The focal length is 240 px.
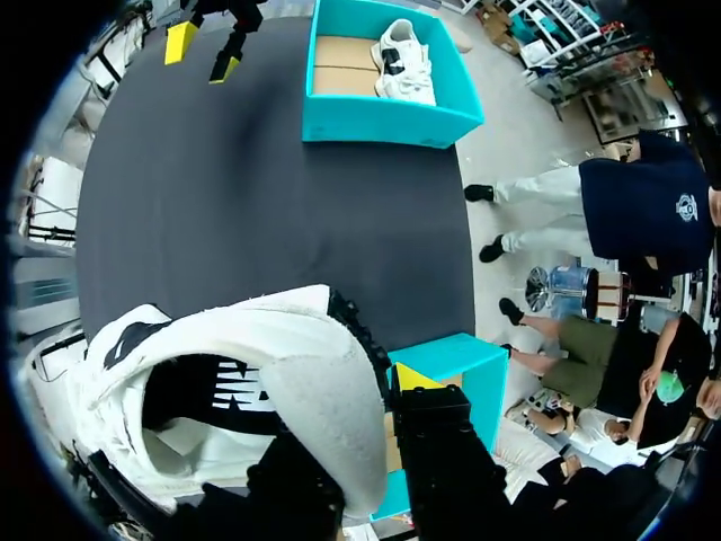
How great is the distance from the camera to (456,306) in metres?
0.475

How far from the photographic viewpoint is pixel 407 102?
275 millimetres

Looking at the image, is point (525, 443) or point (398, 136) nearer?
point (398, 136)

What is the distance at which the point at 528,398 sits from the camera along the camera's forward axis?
177.6 cm

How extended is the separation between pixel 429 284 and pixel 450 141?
0.295 m

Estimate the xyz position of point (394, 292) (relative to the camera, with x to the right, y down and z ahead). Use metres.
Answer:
(0.030, 0.027, 0.430)

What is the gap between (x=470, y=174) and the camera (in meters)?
1.400

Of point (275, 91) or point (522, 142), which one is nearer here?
point (275, 91)

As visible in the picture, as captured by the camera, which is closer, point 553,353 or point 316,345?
point 316,345

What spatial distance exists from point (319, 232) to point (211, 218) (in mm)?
199

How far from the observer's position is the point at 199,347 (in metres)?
0.066

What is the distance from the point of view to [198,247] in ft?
1.047

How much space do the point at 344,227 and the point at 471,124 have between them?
0.296 metres

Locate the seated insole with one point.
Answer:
(220, 388)

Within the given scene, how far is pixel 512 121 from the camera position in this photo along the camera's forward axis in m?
1.538

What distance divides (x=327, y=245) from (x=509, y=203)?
1291 mm

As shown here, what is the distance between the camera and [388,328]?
16.89 inches

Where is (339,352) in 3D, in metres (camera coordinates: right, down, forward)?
(-0.013, 0.025, 0.077)
